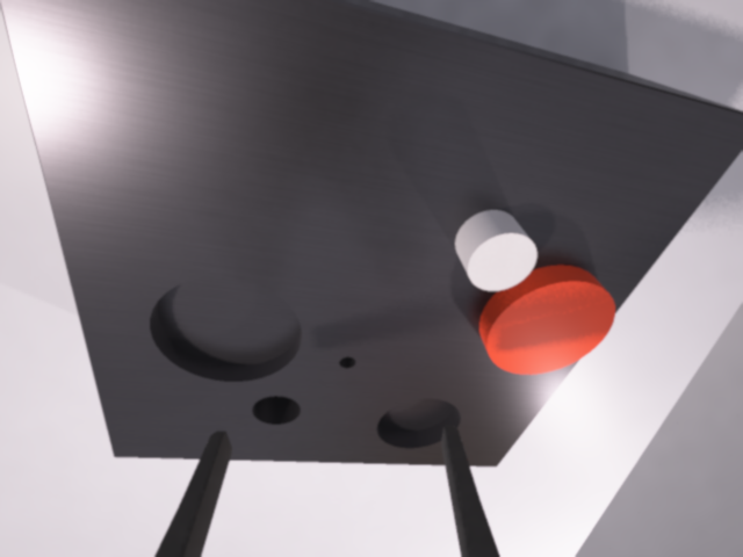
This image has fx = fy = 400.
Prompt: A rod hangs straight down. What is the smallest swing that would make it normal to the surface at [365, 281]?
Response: about 0°

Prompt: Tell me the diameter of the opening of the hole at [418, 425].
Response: about 3 cm

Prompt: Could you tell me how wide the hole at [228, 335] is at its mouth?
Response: about 4 cm

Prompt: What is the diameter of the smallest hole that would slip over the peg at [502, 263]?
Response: about 2 cm

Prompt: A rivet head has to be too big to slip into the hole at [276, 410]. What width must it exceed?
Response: about 2 cm

